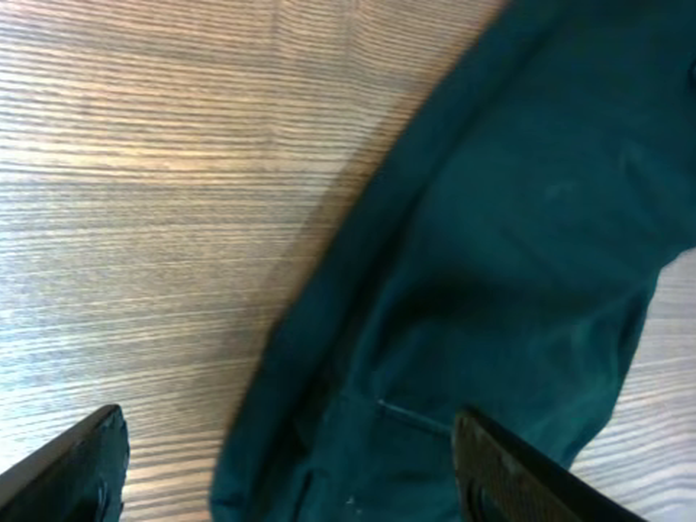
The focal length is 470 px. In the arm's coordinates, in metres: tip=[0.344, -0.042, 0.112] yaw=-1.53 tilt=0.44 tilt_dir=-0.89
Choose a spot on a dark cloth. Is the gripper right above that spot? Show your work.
Dark cloth: at (548, 186)
Where the gripper would land: (193, 283)
Offset right in the picture: about 0.208 m
Offset up in the picture: about 0.043 m
Picture right, in the arm's axes = (cos(yaw), sin(yaw)) = (cos(-1.53), sin(-1.53)) = (0.041, -0.999)
Picture up, in the arm's axes = (-sin(yaw), cos(yaw)) = (0.999, 0.041)
Move = offset right * picture right + offset up * picture up = 0.208 * (0.041, -0.999) + 0.043 * (0.999, 0.041) = (0.051, -0.206) m
New position = tip + move = (0.344, -0.042) + (0.051, -0.206) = (0.395, -0.248) m
Distance to move = sqrt(0.051^2 + (-0.206)^2) = 0.212 m
Lined up (within 0.02 m)? 0.212 >= 0.02, so no
